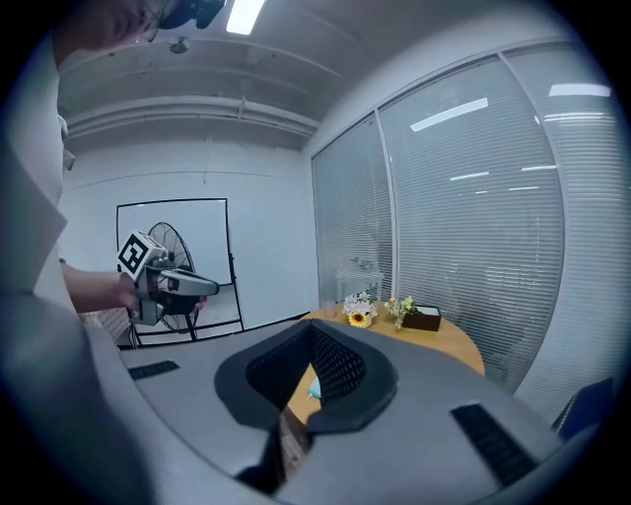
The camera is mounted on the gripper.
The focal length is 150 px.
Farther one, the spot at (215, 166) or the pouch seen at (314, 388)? The spot at (215, 166).
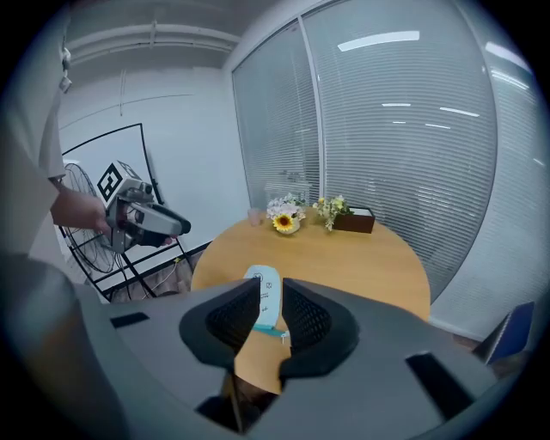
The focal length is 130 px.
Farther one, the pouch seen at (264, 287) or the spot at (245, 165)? The spot at (245, 165).
